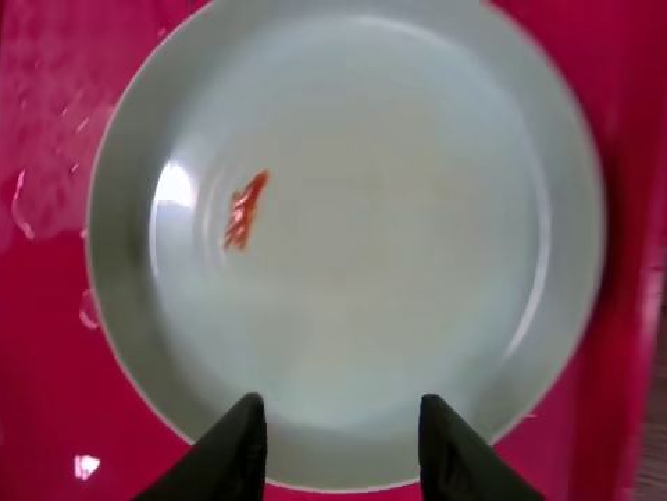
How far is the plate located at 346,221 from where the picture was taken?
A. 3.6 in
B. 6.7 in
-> B
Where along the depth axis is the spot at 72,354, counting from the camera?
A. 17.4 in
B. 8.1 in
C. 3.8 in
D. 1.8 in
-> B
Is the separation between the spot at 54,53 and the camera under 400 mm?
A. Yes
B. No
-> A
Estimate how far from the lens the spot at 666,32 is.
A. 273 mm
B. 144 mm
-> B
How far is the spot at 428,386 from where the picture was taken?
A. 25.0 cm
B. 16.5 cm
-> B
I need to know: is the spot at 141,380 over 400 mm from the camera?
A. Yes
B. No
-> B
